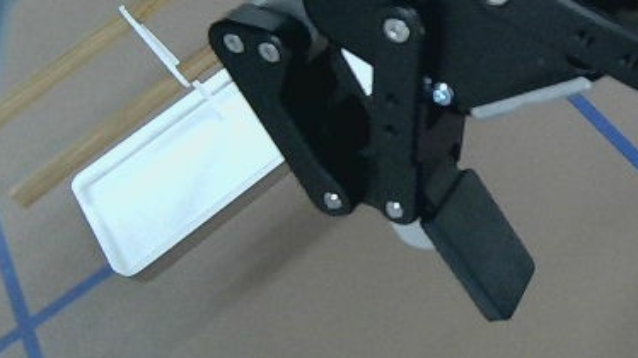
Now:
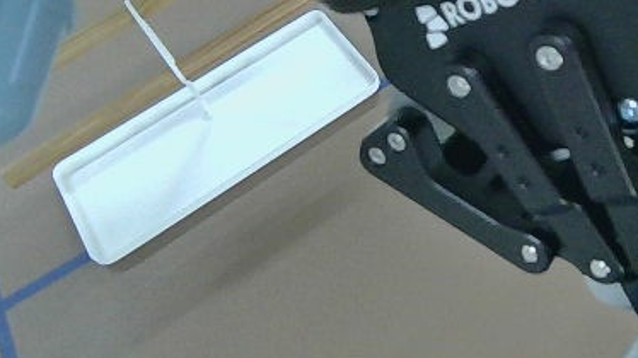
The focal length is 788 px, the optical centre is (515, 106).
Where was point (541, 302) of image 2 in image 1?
[572, 289]
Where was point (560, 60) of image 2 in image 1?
moved
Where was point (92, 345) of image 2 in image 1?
out of view
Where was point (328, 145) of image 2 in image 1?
hidden
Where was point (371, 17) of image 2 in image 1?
moved
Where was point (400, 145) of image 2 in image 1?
moved
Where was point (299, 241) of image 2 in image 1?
[320, 239]
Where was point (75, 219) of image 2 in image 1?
[96, 230]
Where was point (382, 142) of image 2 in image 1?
moved
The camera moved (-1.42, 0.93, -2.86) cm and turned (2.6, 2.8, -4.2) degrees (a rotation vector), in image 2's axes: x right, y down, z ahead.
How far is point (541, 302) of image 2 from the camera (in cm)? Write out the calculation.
Same point in image 1: (572, 289)
Lens distortion: small
Corrected for the turn = (572, 289) rotated by (-2.6, -2.8, 4.2) degrees = (519, 329)
Disparity in y = 329 − 302 = 27 px
Pixels from centre = 329 − 106 = 223 px
Depth = (focal length × move down − pixels from centre × move ahead) ÷ disparity = (788 × 0.93 − 223 × (-2.86)) ÷ 27 = (732.84 − (-637.78)) ÷ 27 = 1370.62 ÷ 27 = 50.8 cm
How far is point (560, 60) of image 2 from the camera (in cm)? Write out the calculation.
Same point in image 1: it moved, so can't triangulate
Estimated depth ≈ 16.5 cm
